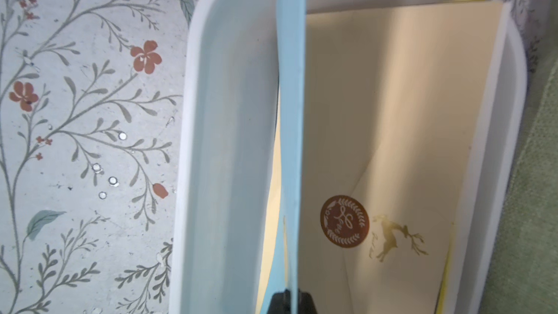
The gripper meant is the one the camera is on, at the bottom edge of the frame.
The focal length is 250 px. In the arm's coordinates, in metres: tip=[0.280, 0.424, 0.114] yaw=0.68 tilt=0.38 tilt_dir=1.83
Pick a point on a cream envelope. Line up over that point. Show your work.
Cream envelope: pixel (400, 101)
Spot straight below the gripper: (274, 230)
Gap right in the image ≈ 0.061 m
Gap up in the image ≈ 0.077 m
Image right, in the arm's axes = (cos(yaw), sin(yaw)) = (cos(0.68), sin(0.68)) = (0.778, 0.629)
Image up, in the arm's axes = (-sin(yaw), cos(yaw)) = (-0.629, 0.778)
Move = gap right × image right + gap up × image up = 0.061 × (0.778, 0.629) + 0.077 × (-0.629, 0.778) = (-0.001, 0.098) m
Target = tip + move = (0.280, 0.424) + (-0.001, 0.098) = (0.279, 0.522) m
Distance to move = √((-0.001)² + 0.098²) = 0.098 m
Lined up to begin with (within 0.02 m)? 0.098 ≥ 0.02, so no
